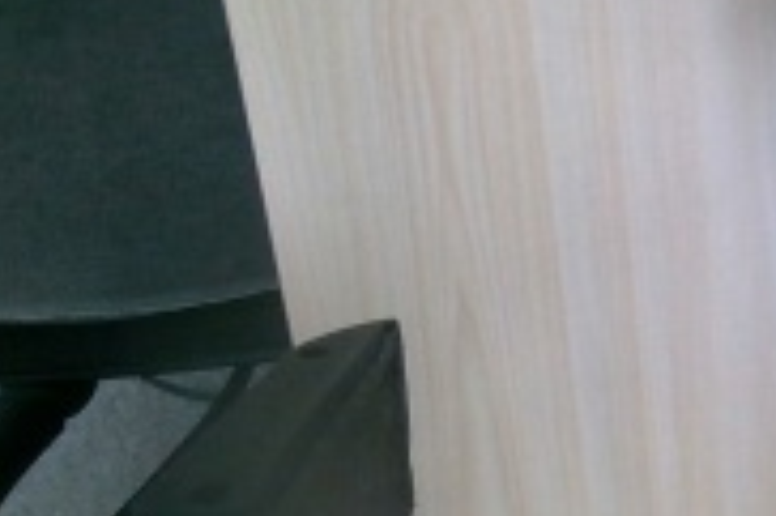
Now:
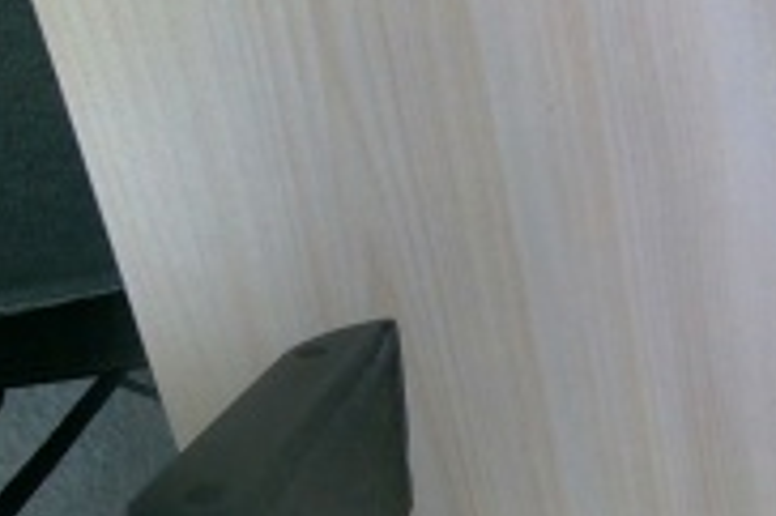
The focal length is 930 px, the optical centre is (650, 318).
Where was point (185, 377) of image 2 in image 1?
hidden
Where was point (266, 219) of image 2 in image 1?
[389, 263]
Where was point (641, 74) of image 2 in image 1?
[657, 180]
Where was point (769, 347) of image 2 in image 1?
[735, 372]
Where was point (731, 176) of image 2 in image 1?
[714, 252]
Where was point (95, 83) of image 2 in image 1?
[282, 164]
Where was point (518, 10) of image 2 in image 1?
[576, 133]
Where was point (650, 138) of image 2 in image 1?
[660, 223]
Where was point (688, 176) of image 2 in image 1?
[685, 251]
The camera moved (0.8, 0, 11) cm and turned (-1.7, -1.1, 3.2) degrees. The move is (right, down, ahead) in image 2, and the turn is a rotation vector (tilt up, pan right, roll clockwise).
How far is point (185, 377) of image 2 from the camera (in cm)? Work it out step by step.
In image 1: hidden, so can't triangulate
Depth ≈ 26.0 cm
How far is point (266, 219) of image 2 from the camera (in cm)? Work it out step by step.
In image 1: (389, 263)
Lens distortion: small
With the camera's turn undone = (389, 263) rotated by (1.7, 1.1, -3.2) degrees = (404, 250)
Parallax in x = 404 - 266 = 138 px
Pixels from centre = 404 - 650 = -246 px
Depth = (focal length × move right - pixels from centre × move ahead) / parallax = (930 × 0.8 - (-246) × 11) / 138 = (744 - (-2706)) / 138 = 3450 / 138 = 25.0 cm
